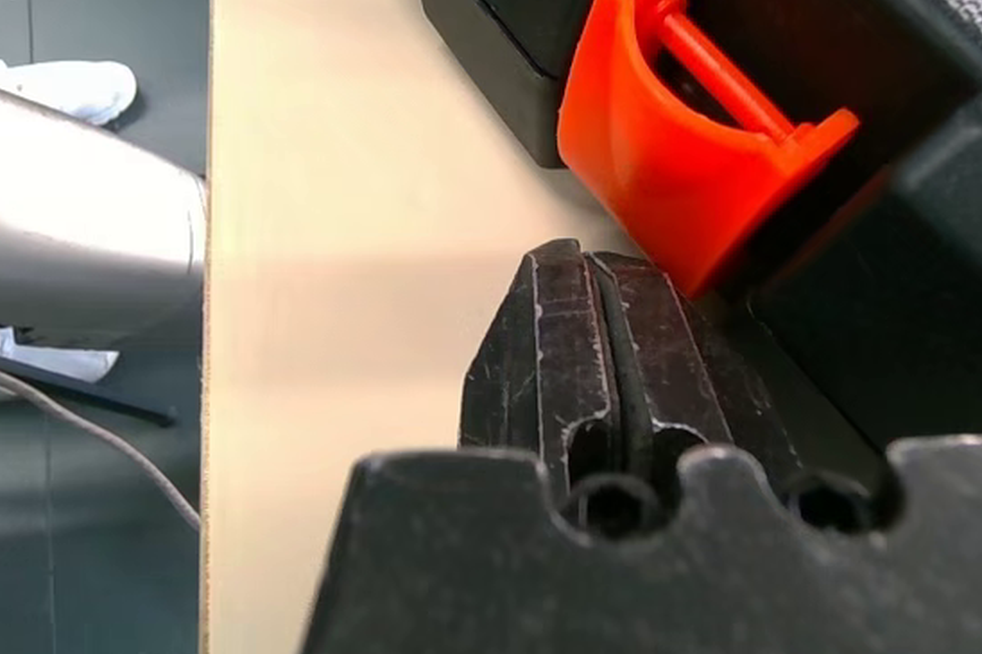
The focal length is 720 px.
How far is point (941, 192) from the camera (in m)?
0.06
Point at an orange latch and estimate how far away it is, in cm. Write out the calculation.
Pixel: (692, 183)
Edge pixels: (585, 28), (774, 209)
Span in the image = sqrt((774 - 585)**2 + (209 - 28)**2) = 262 px
Actual span ~ 2.9 cm
Distance = focal length * actual span / span in the image = 720 * 2.9 / 262 = 8.0 cm
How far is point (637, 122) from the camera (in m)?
0.08
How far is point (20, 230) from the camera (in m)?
0.26
